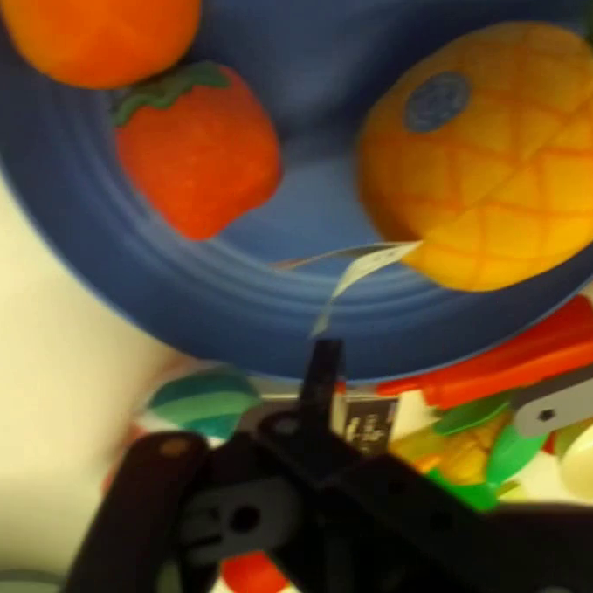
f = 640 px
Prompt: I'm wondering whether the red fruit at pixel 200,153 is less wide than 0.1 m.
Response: Yep

